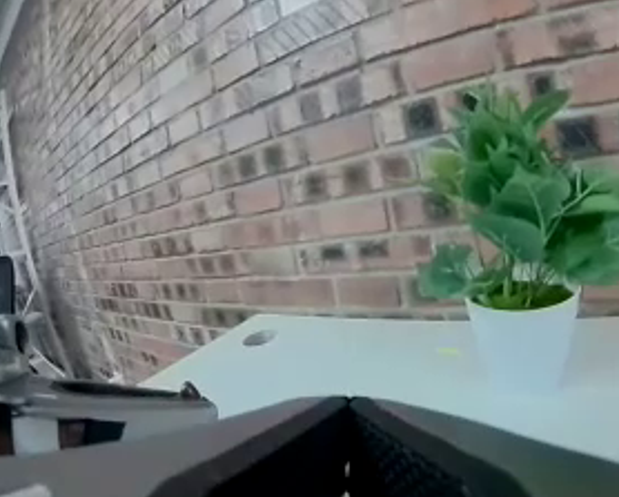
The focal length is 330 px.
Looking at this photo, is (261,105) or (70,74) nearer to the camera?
(261,105)

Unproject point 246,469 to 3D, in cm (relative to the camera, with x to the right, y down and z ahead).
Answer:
(-1.5, 4.9, 6.8)

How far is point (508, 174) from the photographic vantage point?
0.749 feet

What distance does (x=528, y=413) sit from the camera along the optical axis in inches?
9.49

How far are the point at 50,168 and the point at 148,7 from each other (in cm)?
97.8

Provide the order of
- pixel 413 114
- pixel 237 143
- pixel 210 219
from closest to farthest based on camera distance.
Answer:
pixel 413 114, pixel 237 143, pixel 210 219

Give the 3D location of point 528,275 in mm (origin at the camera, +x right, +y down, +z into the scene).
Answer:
(195, 25, 263)

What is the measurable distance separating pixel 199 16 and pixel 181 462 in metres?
0.75

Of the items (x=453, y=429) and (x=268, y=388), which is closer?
(x=453, y=429)

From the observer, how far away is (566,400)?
0.774ft

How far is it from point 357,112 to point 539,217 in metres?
0.31

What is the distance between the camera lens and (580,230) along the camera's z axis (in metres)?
0.22

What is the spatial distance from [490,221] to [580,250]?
0.08 metres

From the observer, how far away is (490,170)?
0.775 ft

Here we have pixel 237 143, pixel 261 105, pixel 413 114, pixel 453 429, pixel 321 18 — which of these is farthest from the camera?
pixel 237 143

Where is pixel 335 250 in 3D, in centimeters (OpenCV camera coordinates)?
(4.1, 0.4, 53.8)

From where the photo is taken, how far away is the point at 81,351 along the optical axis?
1.64 metres

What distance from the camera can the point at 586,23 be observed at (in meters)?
0.26

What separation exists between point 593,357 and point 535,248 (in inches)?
6.34

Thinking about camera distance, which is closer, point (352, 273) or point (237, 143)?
point (352, 273)

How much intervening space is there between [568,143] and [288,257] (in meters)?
0.46

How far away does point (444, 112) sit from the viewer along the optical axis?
1.273 feet

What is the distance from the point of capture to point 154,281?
911 mm
